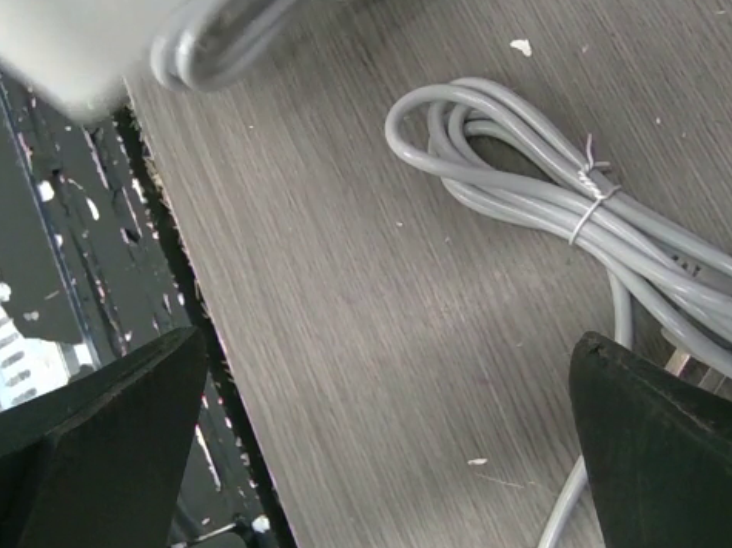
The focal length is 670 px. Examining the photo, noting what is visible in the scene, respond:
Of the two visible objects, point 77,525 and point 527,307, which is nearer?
point 77,525

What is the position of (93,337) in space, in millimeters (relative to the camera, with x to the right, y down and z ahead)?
(-143, 33, 356)

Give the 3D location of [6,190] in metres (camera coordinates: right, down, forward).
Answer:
(-0.200, -0.047, 0.379)

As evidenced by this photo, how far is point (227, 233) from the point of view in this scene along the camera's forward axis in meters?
0.336

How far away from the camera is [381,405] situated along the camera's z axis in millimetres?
305

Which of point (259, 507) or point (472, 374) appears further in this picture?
point (259, 507)

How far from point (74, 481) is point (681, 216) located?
0.249 meters

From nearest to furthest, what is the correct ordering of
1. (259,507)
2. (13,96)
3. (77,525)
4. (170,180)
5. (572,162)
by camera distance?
(77,525)
(572,162)
(259,507)
(170,180)
(13,96)

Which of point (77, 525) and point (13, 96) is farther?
point (13, 96)

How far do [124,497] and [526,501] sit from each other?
0.693 feet

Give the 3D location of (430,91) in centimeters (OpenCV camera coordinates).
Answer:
(2.7, -7.6, 27.6)

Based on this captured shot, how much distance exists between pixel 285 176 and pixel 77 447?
9.60 inches

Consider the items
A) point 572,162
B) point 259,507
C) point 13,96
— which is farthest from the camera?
point 13,96

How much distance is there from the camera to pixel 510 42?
29.4 centimetres

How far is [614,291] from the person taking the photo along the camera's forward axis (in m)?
0.268

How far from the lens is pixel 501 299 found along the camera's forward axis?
0.949 ft

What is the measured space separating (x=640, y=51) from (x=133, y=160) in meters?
0.255

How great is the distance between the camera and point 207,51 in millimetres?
280

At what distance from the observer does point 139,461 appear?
0.115 m

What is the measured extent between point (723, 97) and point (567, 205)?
0.082m

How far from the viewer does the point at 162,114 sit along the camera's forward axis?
0.352 metres

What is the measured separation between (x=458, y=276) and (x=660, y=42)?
0.131 m

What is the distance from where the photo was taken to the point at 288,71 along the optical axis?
329mm
